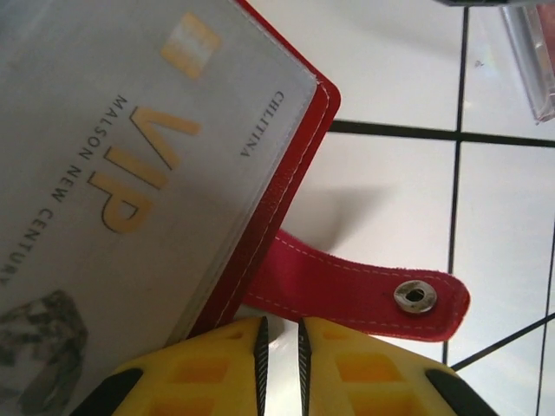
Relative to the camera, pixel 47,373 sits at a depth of 6.2 centimeters.
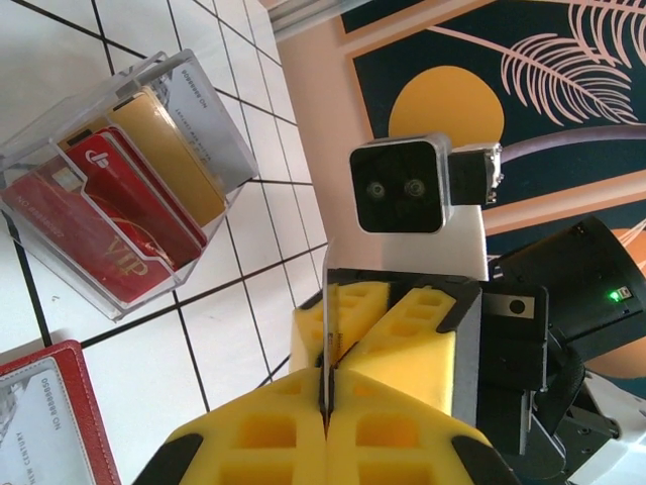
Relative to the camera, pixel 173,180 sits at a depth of 23.6 centimeters.
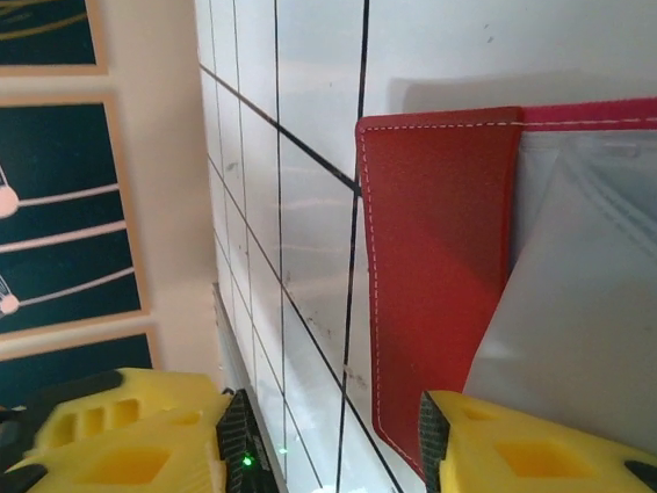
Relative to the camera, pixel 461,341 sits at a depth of 10.9 centimeters.
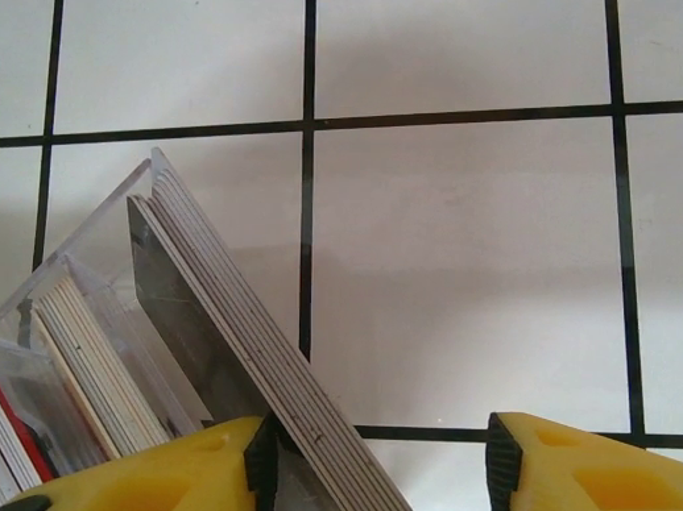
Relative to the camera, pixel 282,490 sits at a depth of 10.5 centimeters.
